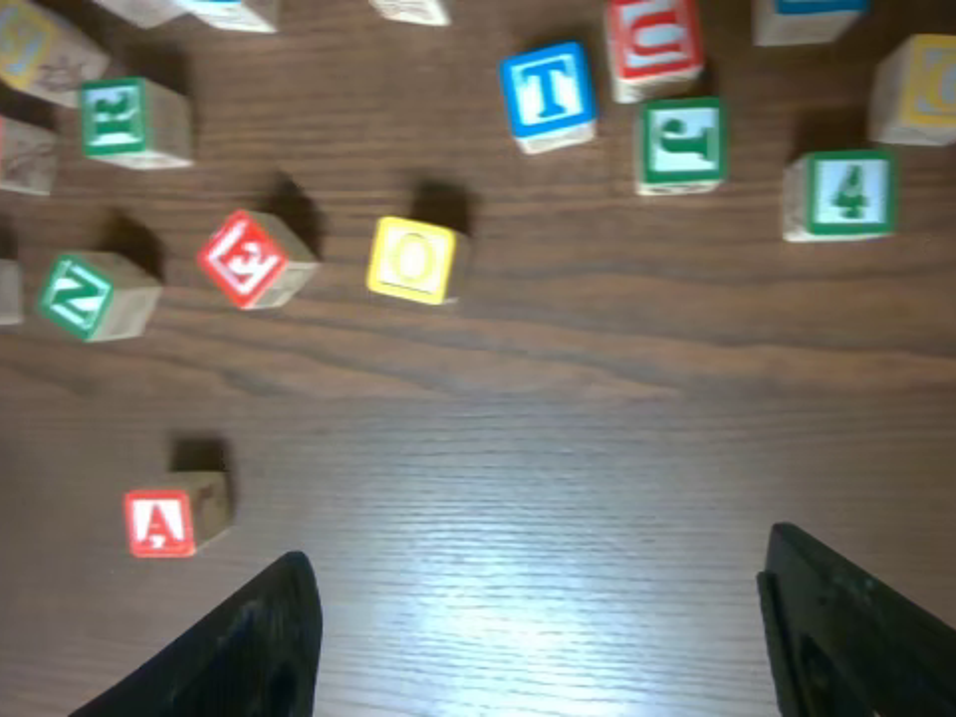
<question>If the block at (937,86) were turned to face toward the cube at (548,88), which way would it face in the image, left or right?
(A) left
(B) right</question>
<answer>A</answer>
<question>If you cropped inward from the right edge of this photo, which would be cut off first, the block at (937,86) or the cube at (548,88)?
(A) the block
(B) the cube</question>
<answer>A</answer>
